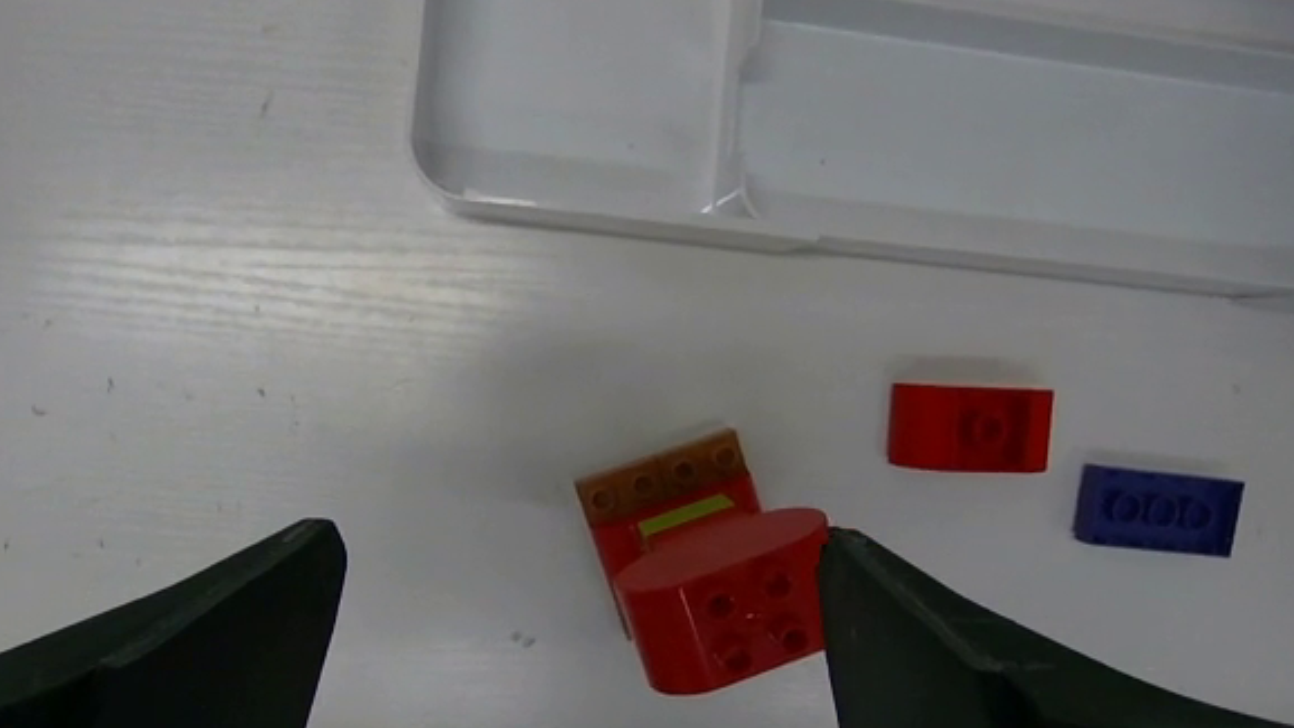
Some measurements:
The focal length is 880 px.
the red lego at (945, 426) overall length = 0.059 m.
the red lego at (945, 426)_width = 0.031 m.
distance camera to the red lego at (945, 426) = 0.324 m.
